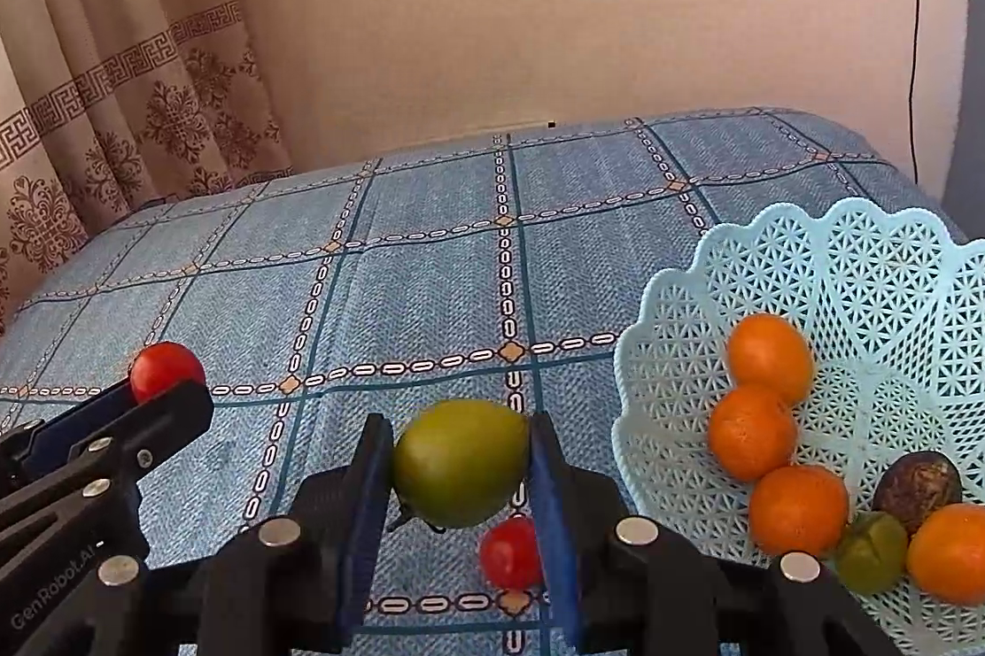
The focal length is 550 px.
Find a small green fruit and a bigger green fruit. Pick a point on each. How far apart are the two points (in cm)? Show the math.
Small green fruit: at (869, 562), depth ≈ 12.5 cm
Bigger green fruit: at (461, 458), depth ≈ 10.7 cm
Difference across the image ≈ 14.7 cm
Depth difference = 12.5 - 10.7 = 1.8 cm
Distance = √(difference across the image² + depth difference²) = √(14.7² + 1.8²) = 14.8 cm
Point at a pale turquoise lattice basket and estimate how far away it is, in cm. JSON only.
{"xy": [918, 306], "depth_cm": 19.7}
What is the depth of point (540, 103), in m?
1.086
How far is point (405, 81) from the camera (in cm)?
108.0
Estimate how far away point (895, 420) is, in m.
0.179
